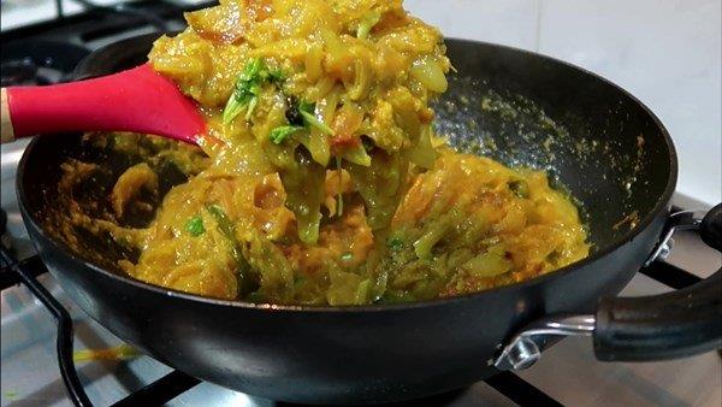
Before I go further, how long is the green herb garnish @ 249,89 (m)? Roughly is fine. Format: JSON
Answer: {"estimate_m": 0.03}
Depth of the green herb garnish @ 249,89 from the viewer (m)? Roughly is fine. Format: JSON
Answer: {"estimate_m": 0.50}
